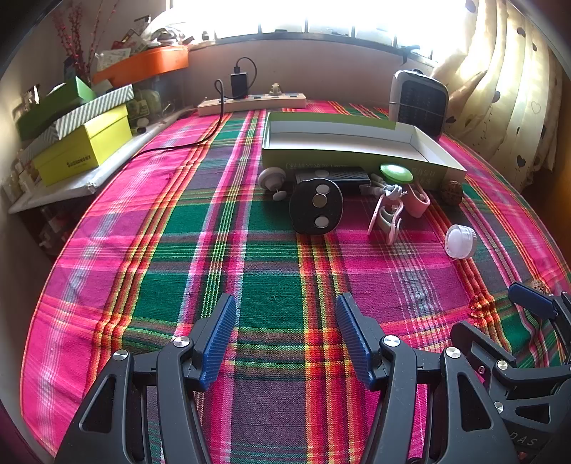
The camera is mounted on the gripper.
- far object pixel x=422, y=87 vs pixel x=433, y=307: Pixel x=422, y=87
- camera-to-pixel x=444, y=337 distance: 10.2 cm
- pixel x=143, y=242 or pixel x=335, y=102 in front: Pixel x=143, y=242
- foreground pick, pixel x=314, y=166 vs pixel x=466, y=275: Pixel x=466, y=275
